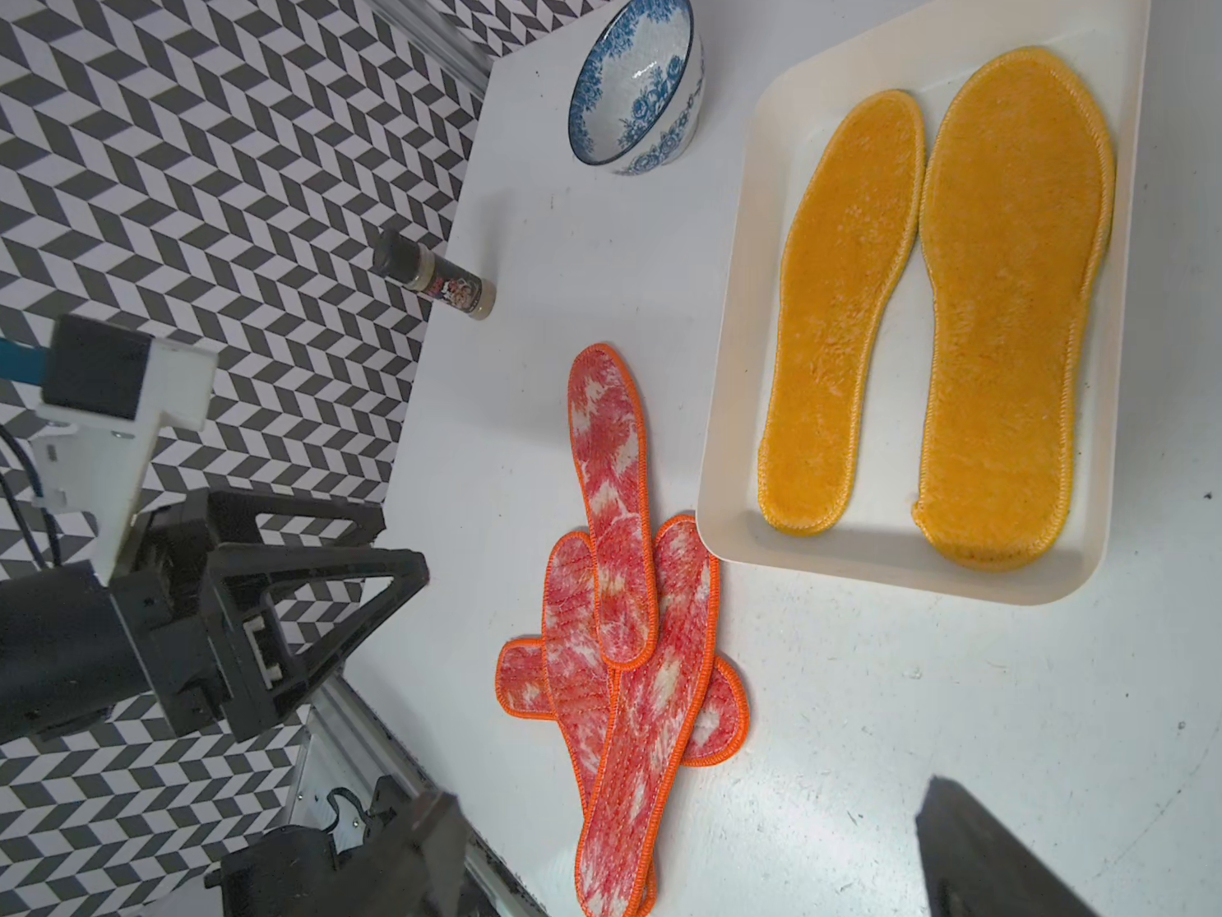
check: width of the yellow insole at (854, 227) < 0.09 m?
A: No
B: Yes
B
